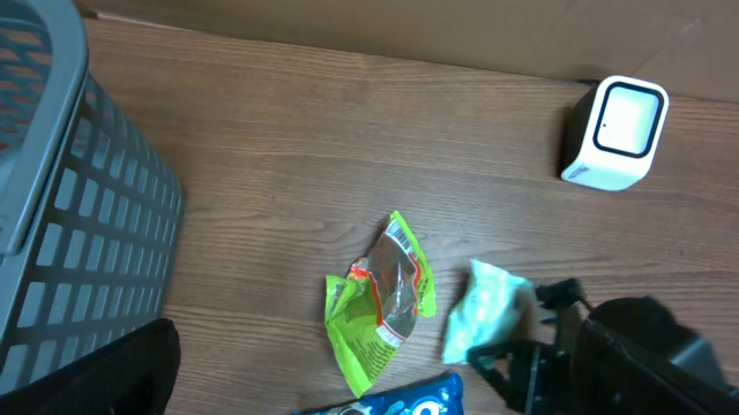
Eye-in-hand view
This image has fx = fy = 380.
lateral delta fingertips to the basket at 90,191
Left by 20 cm.
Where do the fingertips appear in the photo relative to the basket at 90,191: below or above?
Below.
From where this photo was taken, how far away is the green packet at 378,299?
41 cm.
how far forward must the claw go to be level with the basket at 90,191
18 cm.
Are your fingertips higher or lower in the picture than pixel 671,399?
Higher.
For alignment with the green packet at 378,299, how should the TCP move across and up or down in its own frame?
Right by 1 cm and down by 20 cm.
